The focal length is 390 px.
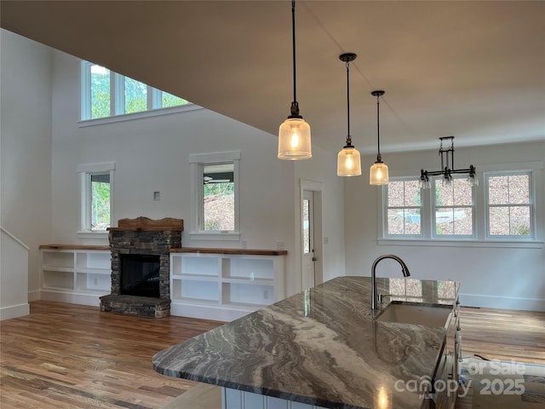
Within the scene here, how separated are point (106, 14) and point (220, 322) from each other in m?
4.46

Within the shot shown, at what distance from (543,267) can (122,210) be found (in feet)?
22.7

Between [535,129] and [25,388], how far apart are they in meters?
6.36

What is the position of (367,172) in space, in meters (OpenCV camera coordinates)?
(1.75, -0.59, 7.16)

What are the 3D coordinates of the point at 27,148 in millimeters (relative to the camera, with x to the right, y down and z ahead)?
(-4605, -1049, 7301)

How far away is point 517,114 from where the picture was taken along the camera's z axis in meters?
4.21

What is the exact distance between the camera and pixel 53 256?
7605mm

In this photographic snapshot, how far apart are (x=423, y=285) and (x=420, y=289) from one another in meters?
0.20

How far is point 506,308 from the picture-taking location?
20.1ft

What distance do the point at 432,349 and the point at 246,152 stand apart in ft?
14.8

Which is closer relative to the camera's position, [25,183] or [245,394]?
[245,394]

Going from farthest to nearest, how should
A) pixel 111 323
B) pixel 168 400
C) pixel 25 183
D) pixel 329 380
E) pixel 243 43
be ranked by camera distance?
pixel 25 183
pixel 111 323
pixel 168 400
pixel 243 43
pixel 329 380

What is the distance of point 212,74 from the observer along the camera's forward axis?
2850mm

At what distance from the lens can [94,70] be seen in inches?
301

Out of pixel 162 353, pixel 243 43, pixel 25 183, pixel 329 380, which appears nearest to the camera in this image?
pixel 329 380

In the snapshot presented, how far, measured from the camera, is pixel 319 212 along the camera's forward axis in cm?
624

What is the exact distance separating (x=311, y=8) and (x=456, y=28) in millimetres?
875

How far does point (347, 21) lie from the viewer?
6.88ft

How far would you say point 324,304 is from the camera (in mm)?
2451

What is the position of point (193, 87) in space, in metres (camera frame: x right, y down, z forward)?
(-0.63, -0.94, 3.11)

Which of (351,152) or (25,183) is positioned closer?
(351,152)

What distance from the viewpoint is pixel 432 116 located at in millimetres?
4207
